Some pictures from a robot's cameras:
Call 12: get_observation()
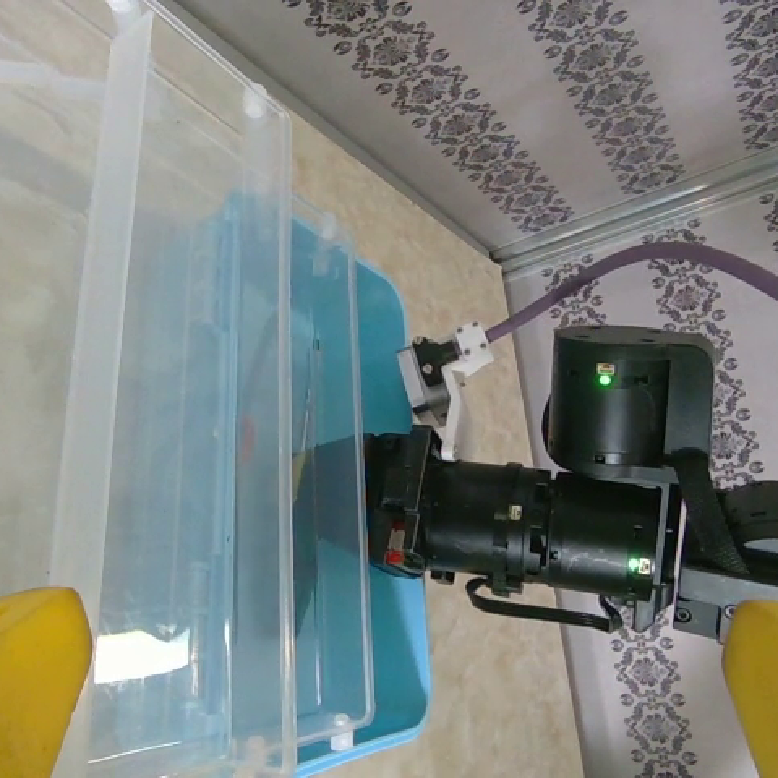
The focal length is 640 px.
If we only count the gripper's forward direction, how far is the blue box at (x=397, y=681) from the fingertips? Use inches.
The blue box at (x=397, y=681) is 6.9 in ahead.

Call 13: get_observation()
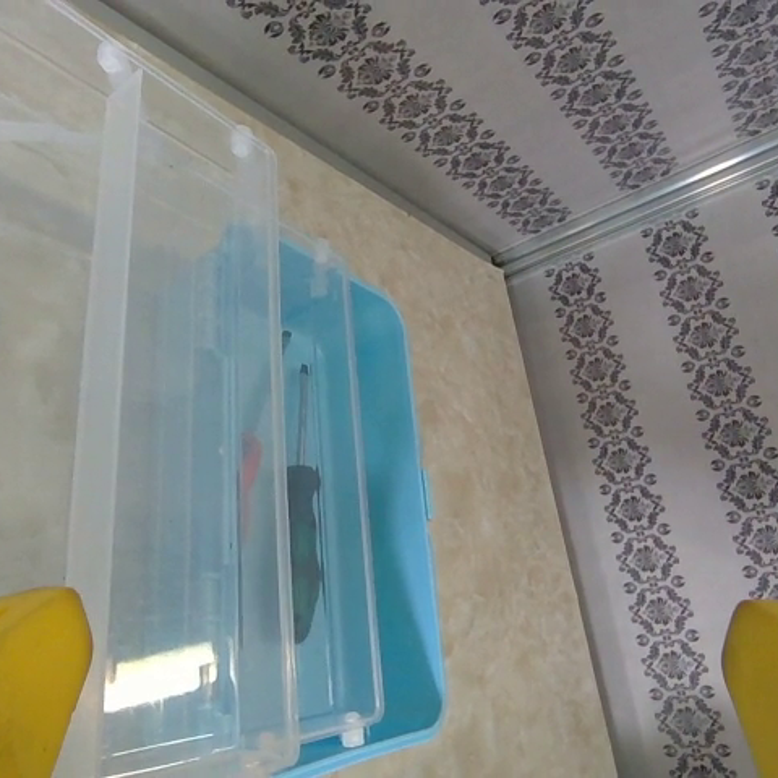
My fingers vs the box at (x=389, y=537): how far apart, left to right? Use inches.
About 0.4 in left.

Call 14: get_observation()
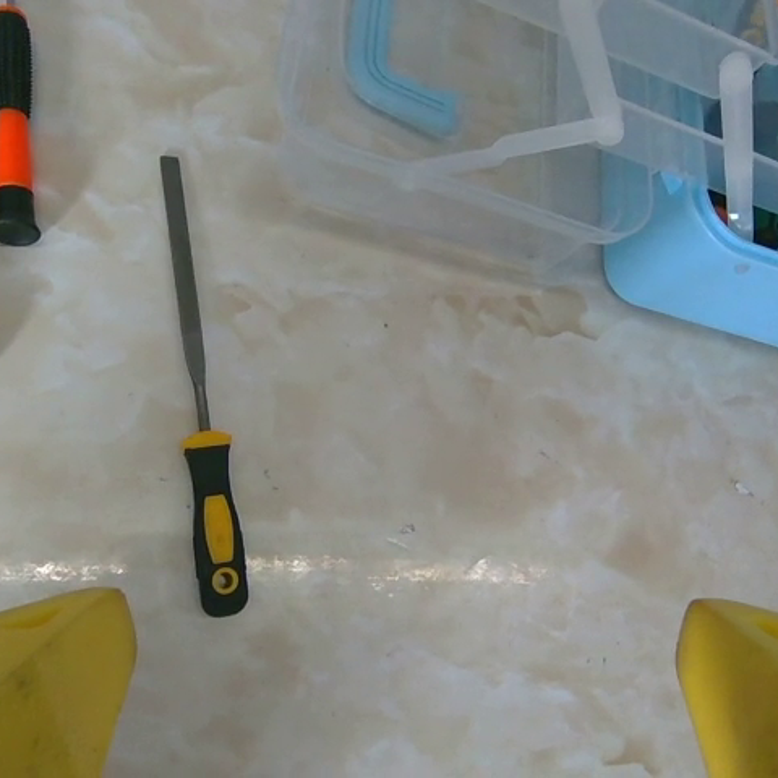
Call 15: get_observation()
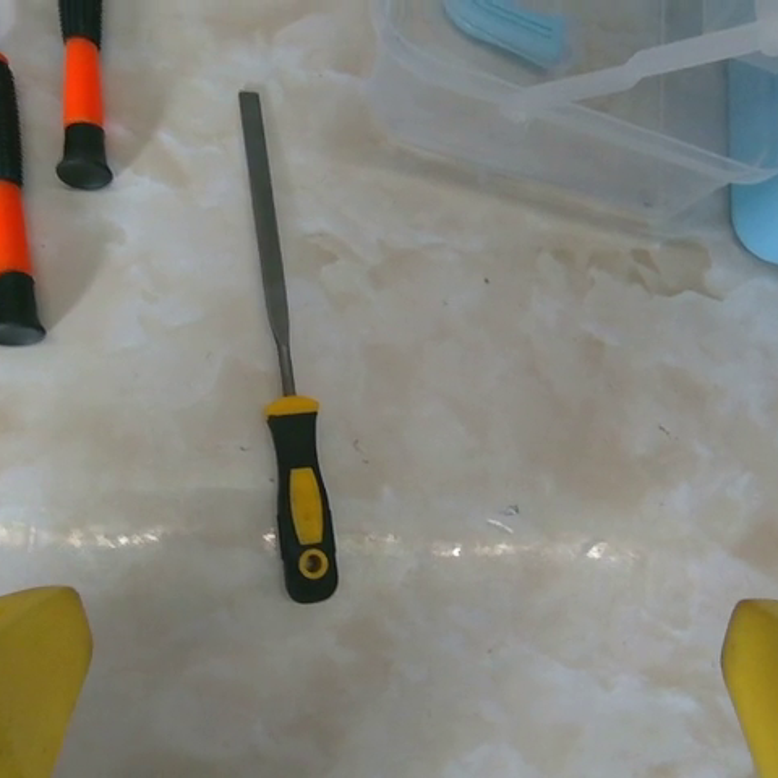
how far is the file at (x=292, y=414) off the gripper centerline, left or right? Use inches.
Best guess: 1.4 in left.

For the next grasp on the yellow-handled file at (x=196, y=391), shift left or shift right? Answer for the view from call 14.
left

